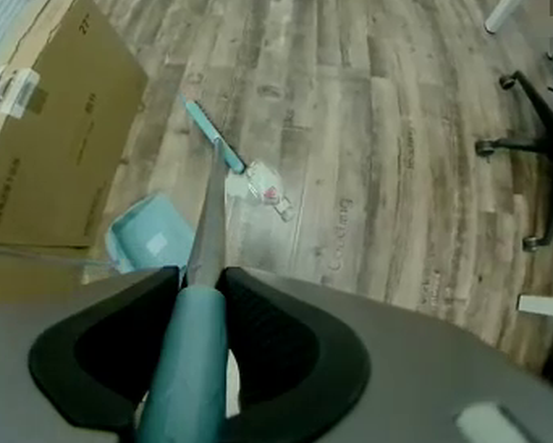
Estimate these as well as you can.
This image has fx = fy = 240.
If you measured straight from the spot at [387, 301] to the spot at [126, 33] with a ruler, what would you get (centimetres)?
146.4 centimetres

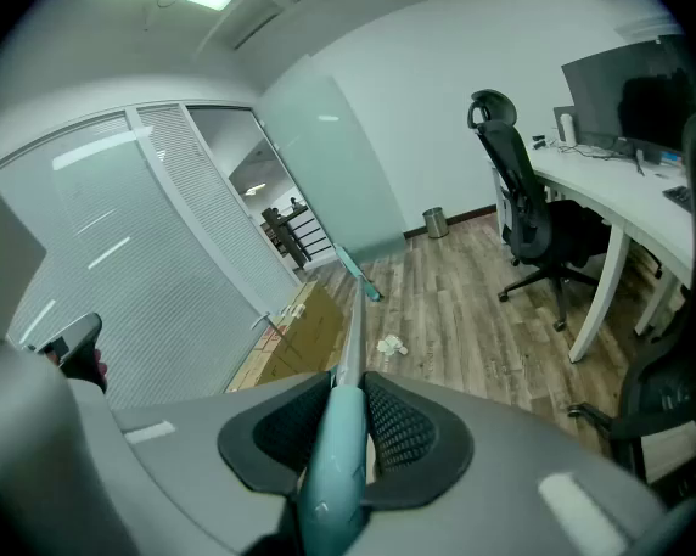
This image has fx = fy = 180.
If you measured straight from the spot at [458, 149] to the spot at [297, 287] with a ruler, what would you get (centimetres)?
212.7 centimetres

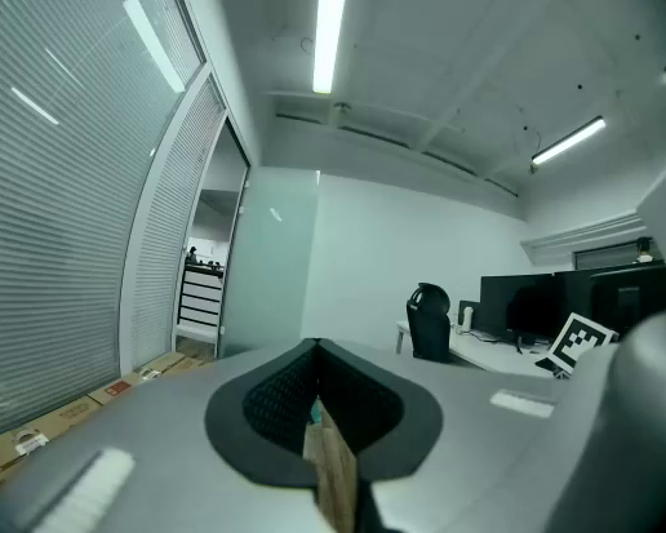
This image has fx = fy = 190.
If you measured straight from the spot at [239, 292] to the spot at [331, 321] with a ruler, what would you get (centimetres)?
114.6 centimetres

